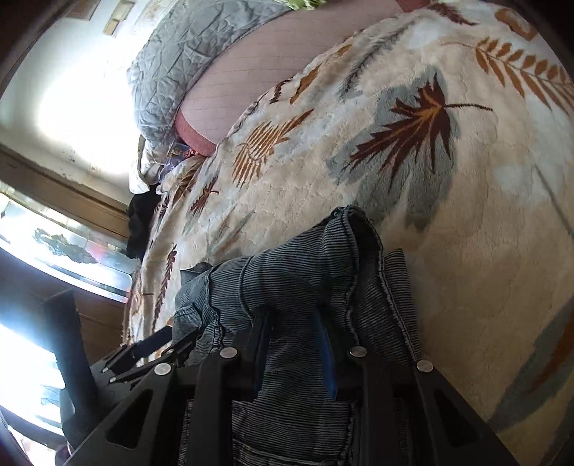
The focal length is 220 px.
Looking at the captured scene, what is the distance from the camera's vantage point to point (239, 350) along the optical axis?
3.20 inches

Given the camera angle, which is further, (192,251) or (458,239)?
(192,251)

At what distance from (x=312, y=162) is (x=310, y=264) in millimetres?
123

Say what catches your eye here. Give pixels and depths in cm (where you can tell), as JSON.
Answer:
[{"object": "pants", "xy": [287, 279], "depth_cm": 12.0}, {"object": "grey quilted pillow", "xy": [186, 53]}, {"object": "blanket", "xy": [466, 250], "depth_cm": 8.4}]

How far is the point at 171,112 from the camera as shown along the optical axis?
483 millimetres

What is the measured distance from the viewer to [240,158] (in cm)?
33.4

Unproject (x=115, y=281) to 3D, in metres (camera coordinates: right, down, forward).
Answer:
(-1.025, 0.162, 0.977)

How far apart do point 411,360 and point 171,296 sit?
378 mm

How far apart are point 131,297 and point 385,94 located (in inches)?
37.95

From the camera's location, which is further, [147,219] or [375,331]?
[147,219]

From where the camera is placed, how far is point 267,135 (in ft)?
0.96

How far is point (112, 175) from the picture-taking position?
0.96m

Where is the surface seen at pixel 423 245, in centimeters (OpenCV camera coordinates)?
(7.0, -0.4, 10.3)

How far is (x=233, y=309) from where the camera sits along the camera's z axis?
0.474ft

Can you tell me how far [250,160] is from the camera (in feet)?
1.00

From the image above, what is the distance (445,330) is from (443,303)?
1.3 centimetres

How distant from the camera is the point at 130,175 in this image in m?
0.71
